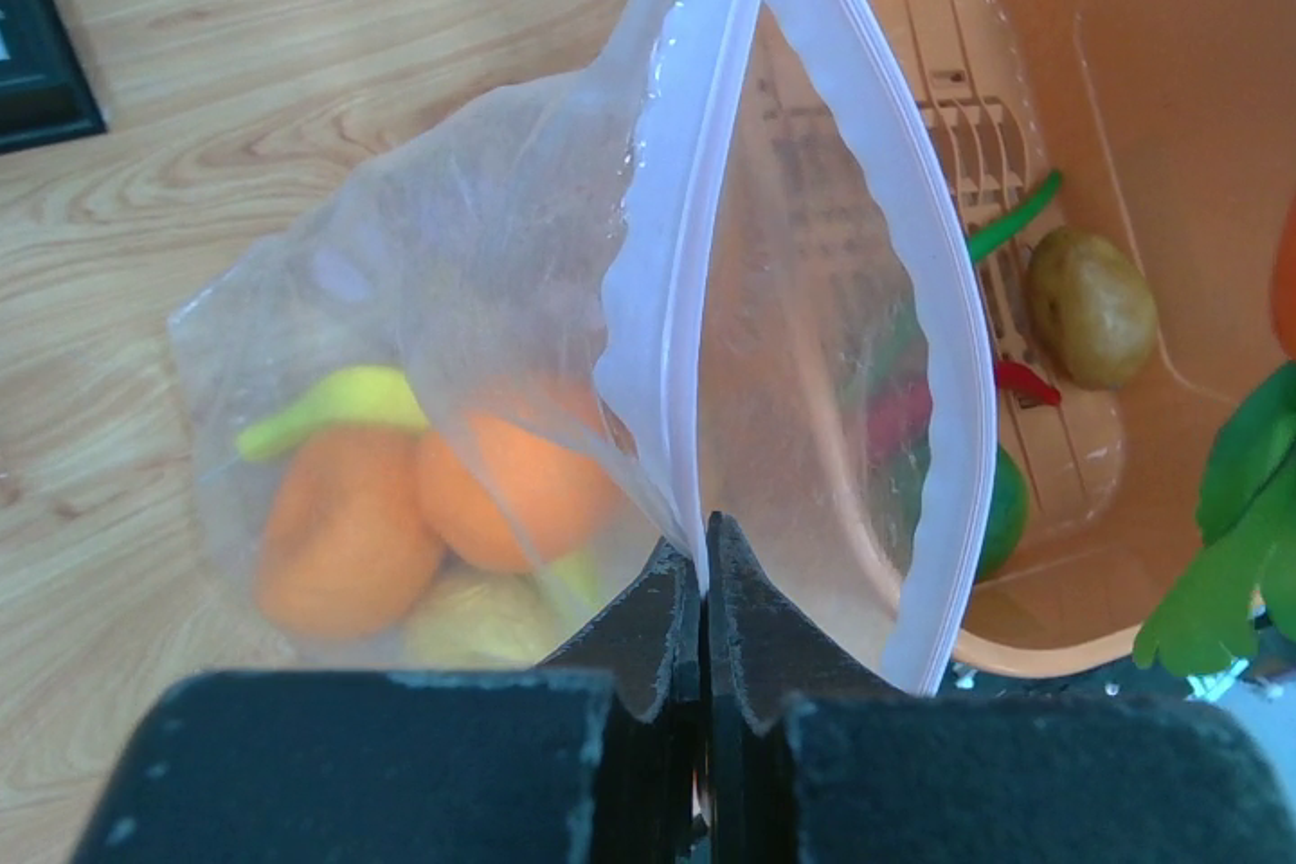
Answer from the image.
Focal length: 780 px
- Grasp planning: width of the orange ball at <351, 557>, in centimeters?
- 7.7 cm
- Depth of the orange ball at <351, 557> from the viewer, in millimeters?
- 337 mm
